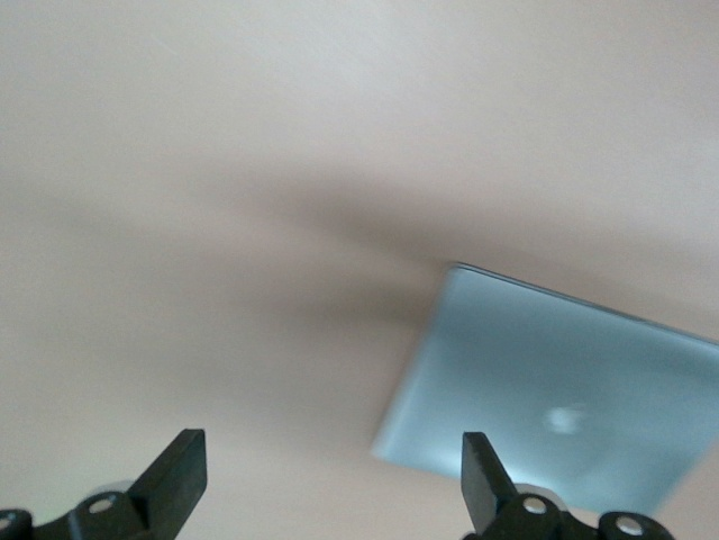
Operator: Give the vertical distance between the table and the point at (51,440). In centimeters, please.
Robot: roughly 0.0 centimeters
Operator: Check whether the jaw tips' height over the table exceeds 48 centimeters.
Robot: nope
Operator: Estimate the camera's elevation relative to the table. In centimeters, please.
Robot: roughly 33.3 centimeters
